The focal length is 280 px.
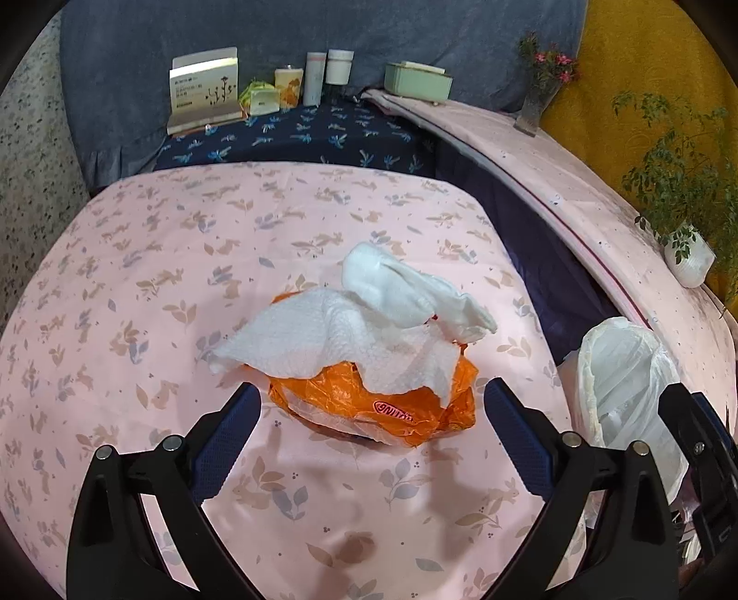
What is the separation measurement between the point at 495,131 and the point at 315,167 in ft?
1.97

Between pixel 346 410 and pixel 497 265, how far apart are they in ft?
0.77

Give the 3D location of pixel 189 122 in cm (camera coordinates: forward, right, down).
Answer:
(50.2, -45.5, -44.7)

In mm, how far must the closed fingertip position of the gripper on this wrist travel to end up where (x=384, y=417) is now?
30

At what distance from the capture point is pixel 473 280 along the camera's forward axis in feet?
0.90

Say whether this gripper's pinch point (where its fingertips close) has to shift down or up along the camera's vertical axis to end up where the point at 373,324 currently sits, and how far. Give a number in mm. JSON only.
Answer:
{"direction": "up", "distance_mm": 20}

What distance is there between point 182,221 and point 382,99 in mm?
725

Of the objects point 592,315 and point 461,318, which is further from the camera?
point 592,315

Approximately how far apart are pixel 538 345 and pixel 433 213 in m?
0.20

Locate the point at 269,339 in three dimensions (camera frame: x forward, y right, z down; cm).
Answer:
(16.0, -6.0, 2.4)

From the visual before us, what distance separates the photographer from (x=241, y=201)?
303 mm

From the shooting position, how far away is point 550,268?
1.775 ft

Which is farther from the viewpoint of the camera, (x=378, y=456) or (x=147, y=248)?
(x=147, y=248)

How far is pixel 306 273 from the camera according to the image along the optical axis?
0.25 meters

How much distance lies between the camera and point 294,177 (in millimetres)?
352

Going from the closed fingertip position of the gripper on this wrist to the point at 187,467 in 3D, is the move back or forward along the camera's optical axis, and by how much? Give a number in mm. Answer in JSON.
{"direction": "back", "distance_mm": 73}

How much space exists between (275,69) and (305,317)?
88.2cm

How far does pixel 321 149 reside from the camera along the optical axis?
22.28 inches

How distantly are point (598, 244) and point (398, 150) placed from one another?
531 mm

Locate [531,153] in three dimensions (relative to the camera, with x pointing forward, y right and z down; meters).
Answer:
(0.594, 0.428, -0.388)

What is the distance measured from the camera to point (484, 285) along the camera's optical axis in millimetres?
271

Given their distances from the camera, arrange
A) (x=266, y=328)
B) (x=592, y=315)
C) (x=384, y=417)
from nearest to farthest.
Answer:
(x=384, y=417) → (x=266, y=328) → (x=592, y=315)

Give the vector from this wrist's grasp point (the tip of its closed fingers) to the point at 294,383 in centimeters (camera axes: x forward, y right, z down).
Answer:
(1.7, -4.2, 1.1)

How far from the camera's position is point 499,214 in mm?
637

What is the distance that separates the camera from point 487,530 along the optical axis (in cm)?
13.0

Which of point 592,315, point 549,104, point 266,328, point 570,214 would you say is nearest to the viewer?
point 266,328

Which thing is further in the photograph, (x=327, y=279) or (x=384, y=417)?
(x=327, y=279)
